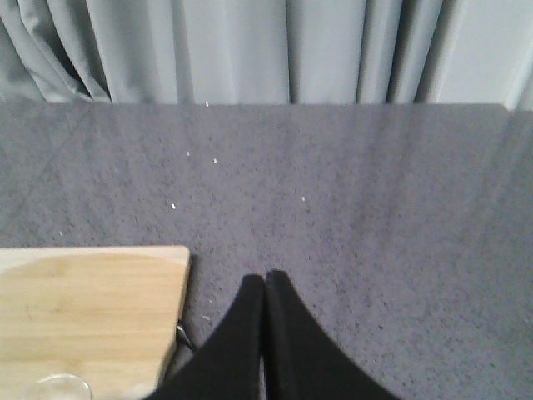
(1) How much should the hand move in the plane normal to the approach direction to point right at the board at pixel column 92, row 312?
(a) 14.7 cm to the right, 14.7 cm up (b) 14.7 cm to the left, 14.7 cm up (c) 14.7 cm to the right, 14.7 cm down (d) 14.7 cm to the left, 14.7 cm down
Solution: d
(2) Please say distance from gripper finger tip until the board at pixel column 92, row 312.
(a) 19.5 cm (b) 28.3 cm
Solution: b
